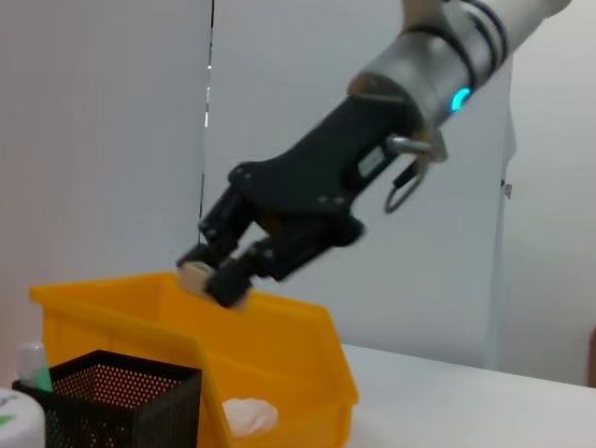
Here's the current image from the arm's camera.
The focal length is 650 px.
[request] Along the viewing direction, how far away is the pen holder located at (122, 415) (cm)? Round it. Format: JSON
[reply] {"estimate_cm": 31}
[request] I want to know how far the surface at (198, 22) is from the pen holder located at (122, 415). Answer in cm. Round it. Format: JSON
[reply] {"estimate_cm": 69}
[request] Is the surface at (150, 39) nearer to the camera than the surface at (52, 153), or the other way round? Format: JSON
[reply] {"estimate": "surface at (52, 153)"}
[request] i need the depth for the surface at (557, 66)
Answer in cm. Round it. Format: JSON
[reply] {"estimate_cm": 224}
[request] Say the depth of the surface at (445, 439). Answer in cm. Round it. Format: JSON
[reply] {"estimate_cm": 58}
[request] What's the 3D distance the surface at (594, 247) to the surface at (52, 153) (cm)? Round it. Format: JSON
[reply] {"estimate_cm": 205}
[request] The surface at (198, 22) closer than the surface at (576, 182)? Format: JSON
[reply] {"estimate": true}
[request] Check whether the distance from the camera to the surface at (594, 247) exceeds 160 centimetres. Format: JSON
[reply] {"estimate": true}
